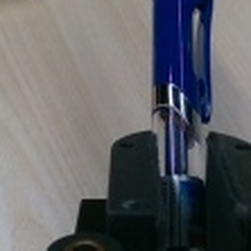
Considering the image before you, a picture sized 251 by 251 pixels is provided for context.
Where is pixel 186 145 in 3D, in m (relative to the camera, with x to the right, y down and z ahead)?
(0.012, 0.004, 0.094)

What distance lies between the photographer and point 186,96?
95 mm

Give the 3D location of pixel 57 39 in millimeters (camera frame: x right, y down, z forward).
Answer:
(-25, -32, 186)

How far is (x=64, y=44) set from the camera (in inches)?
7.30

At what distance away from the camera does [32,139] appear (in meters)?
0.167

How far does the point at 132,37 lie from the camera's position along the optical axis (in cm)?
18.6

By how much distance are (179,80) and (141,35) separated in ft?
0.312

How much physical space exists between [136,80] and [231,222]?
0.357ft

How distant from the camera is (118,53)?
18.3 cm

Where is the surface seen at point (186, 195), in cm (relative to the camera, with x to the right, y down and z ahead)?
(1.1, 1.3, 8.9)

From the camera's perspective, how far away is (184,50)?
0.098 meters

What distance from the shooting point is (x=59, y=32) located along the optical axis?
18.8cm

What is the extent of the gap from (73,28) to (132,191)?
125 millimetres

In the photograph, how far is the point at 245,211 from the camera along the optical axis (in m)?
0.069

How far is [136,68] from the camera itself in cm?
17.9
